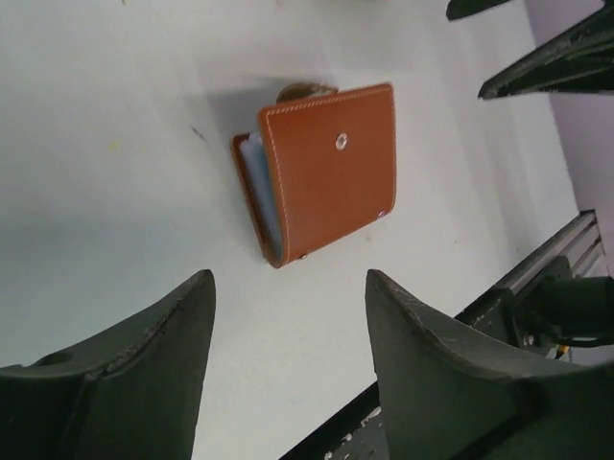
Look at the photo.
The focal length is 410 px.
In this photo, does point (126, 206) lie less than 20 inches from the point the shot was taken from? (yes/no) Yes
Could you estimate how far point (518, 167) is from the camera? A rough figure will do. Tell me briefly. From the lens, point (518, 167) is about 49 centimeters away.
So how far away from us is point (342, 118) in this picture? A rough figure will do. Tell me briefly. The estimated depth of point (342, 118) from the camera is 22 centimeters.
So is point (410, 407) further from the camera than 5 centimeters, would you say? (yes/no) Yes
